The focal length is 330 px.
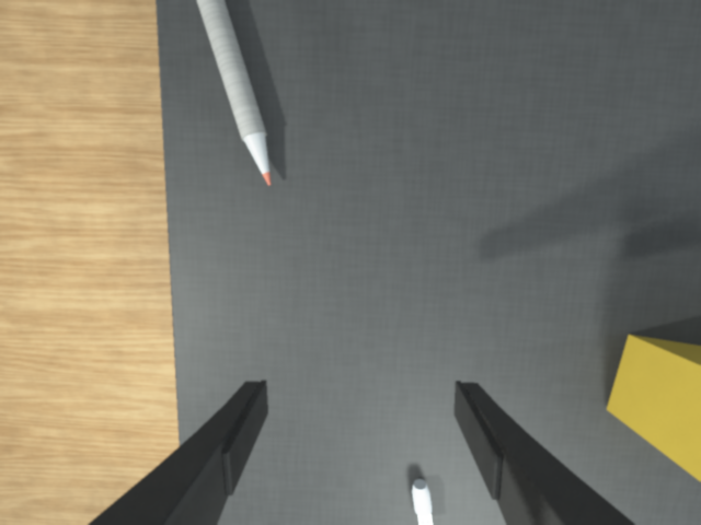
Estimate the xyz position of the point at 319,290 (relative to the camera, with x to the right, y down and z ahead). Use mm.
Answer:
(-19, 17, 203)

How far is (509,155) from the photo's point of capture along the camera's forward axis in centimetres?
19.0

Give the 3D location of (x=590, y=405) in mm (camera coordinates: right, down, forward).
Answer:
(155, 92, 211)

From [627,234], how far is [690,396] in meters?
0.090

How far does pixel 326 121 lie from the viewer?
0.619ft

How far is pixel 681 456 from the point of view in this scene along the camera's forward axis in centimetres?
16.2

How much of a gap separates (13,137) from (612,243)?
1201 millimetres

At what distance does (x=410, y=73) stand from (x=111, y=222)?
0.915 metres

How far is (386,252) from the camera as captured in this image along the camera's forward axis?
0.199 meters

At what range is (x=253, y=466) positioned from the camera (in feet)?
0.723

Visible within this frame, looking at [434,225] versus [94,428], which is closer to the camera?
[434,225]

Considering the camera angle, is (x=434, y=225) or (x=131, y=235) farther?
(x=131, y=235)

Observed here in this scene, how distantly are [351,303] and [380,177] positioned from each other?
0.257ft

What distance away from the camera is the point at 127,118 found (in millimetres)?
798

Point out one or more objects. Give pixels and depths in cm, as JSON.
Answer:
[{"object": "plug", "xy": [422, 502], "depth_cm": 20.9}, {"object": "marker", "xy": [236, 80], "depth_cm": 17.3}]

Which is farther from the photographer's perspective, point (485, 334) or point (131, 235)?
point (131, 235)

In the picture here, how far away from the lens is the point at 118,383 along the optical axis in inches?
35.29

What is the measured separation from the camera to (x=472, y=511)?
0.732 ft
